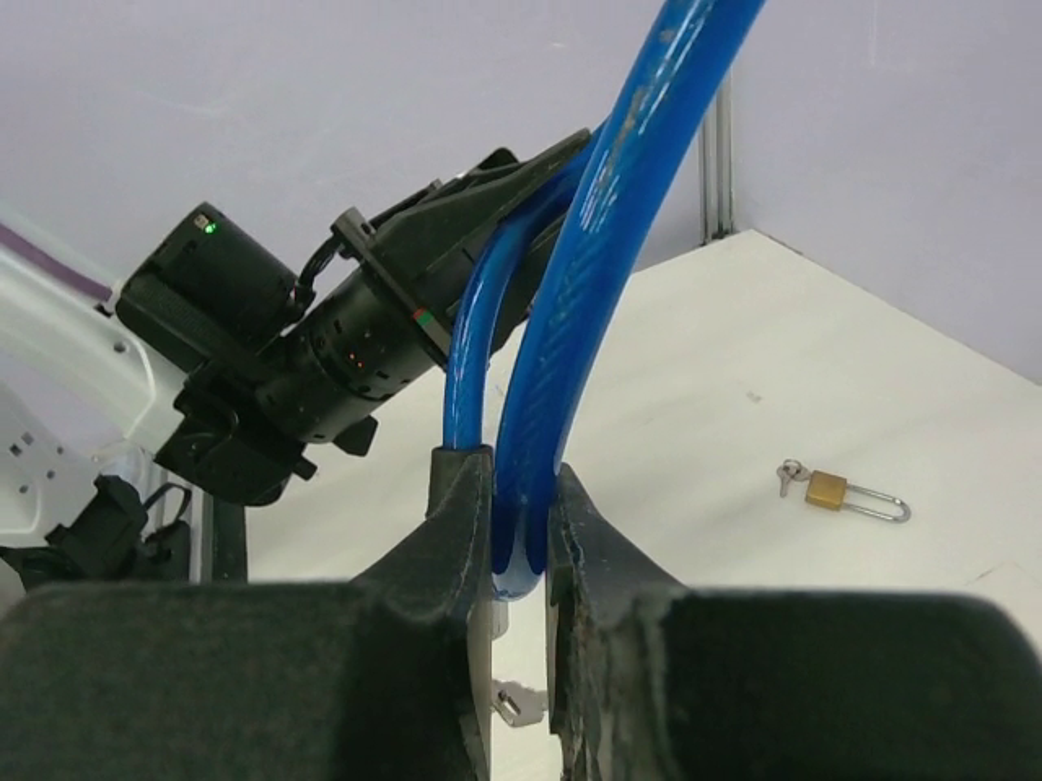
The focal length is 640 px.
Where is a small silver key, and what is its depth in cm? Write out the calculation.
Pixel: (523, 706)
Edges: (520, 684), (520, 726)
Size in pixels = 726 - 684 = 42 px
Physical size ≈ 2.6 cm
Distance = focal length * physical size / size in pixels = 640 * 2.6 / 42 = 39.6 cm
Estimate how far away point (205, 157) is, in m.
0.639
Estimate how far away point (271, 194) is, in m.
0.679
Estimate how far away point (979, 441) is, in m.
0.519
